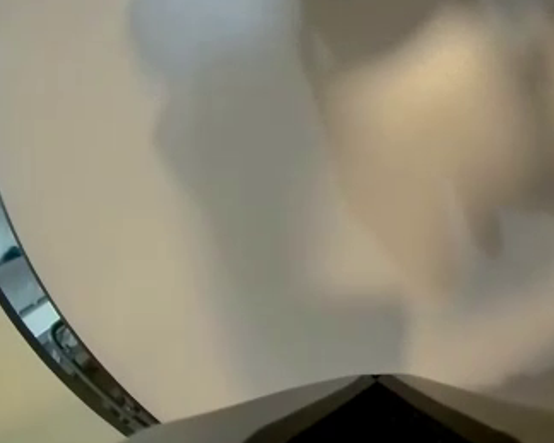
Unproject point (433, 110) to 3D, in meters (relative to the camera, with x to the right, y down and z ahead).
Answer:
(0.085, -0.068, 0.126)

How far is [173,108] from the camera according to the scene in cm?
18.0

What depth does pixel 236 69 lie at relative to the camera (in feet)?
0.532

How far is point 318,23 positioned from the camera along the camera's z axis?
0.465ft

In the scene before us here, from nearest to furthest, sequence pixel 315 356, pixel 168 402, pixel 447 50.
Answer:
1. pixel 447 50
2. pixel 315 356
3. pixel 168 402

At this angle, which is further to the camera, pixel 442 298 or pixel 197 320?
pixel 197 320

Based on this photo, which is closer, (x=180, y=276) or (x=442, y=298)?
(x=442, y=298)

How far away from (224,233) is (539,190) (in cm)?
20.7

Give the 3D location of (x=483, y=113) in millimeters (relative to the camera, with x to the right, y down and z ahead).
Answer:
(114, -69, 115)

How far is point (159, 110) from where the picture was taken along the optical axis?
18.4 centimetres

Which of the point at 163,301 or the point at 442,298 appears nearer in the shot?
the point at 442,298

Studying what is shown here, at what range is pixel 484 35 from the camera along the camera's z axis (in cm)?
10.8

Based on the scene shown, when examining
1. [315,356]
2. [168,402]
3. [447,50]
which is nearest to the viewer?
[447,50]

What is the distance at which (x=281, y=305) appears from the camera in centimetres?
17.2

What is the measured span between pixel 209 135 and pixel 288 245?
8.8cm

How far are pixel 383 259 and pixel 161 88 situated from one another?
0.633 ft

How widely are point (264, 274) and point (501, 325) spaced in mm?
170

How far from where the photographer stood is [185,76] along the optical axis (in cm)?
17.4

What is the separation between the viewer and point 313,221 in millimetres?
157

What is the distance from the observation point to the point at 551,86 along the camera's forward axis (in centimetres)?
9.6

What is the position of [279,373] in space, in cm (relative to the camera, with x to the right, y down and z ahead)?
(-0.3, 11.6, 18.1)

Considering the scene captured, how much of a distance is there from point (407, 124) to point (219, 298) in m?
0.170

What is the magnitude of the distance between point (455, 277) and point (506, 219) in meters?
0.050
